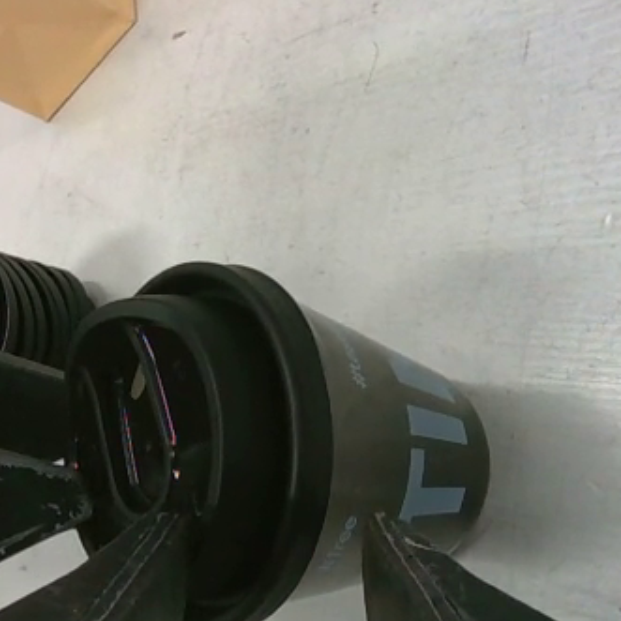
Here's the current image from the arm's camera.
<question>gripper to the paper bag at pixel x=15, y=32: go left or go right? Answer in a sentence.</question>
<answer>Relative to the end effector, the paper bag at pixel x=15, y=32 falls on the left.</answer>
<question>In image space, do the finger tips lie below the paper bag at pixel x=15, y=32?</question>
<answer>Yes.</answer>
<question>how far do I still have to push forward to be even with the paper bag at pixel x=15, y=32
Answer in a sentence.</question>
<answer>The forward distance from the fingertips along the approach axis to the paper bag at pixel x=15, y=32 is 37.2 centimetres.</answer>
